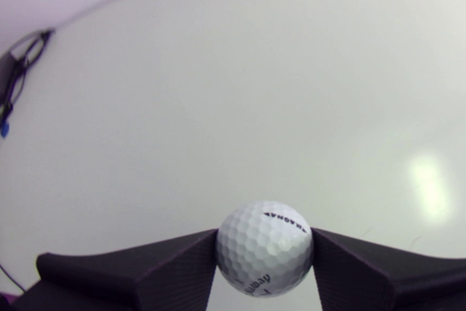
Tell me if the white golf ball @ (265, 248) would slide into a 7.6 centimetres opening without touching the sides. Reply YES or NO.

YES.

